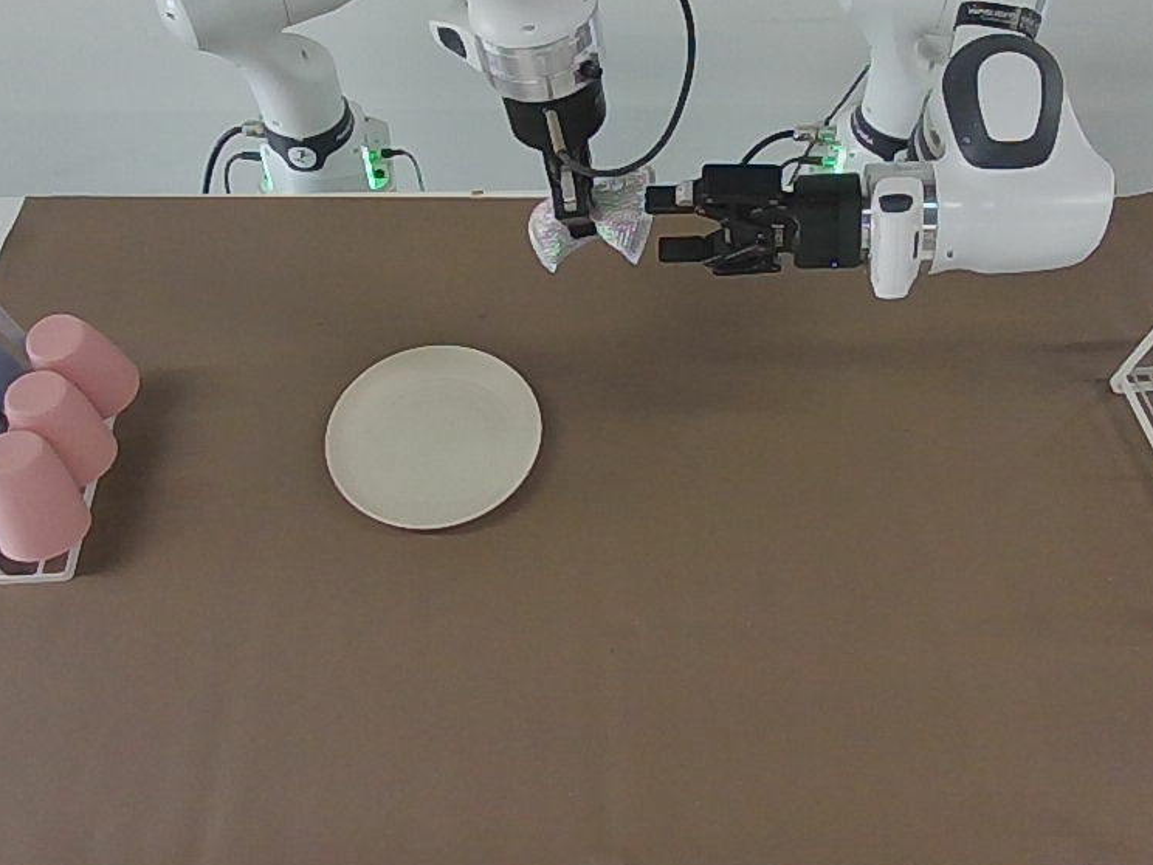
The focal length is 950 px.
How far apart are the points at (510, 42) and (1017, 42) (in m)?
0.38
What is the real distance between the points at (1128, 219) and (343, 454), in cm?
103.3
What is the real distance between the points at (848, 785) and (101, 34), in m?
1.73
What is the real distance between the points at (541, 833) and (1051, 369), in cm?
75.2
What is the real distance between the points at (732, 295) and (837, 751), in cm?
53.6
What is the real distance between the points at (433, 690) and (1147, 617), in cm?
68.9
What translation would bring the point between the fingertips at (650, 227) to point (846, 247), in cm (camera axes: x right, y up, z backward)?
14.7, -2.4, 5.4
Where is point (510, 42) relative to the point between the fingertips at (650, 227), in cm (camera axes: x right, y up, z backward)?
-9.7, 9.2, 16.5
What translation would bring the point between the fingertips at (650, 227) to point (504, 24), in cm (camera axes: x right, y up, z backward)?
-10.0, 10.1, 17.4
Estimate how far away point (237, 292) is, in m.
1.15
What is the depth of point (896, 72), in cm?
121.4
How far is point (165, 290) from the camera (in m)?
1.14
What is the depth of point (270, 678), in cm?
87.6
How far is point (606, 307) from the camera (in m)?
1.14
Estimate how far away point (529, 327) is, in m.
1.12
